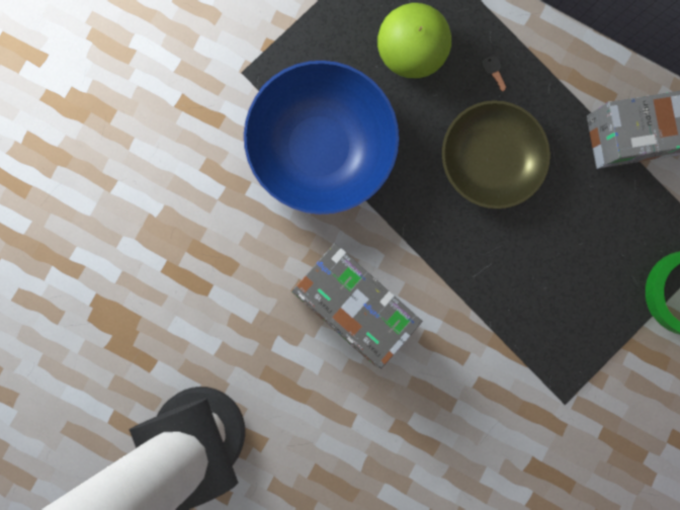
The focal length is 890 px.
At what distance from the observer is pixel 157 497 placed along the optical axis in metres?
0.650

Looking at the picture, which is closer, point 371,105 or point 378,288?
point 378,288

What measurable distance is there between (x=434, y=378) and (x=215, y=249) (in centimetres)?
29.1

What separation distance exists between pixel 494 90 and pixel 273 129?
0.263 meters

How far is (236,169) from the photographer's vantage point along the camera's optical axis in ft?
3.345

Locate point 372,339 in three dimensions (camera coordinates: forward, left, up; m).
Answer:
(0.936, -0.035, -0.089)

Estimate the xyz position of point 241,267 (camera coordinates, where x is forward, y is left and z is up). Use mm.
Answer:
(1012, 113, -14)

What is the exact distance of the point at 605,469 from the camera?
1024 millimetres

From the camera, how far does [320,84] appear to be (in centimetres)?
100.6

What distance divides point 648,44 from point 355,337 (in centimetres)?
101.3

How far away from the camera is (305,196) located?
999 millimetres

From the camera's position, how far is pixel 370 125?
1012 millimetres

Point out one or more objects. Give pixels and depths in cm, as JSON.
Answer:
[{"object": "box", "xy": [356, 306], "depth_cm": 93.7}, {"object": "bowl", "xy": [496, 154], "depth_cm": 103.5}]

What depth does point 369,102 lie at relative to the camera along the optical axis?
1001 mm

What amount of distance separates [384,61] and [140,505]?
0.584 meters

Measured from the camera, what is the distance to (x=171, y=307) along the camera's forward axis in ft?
3.293

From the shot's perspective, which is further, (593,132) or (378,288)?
(593,132)
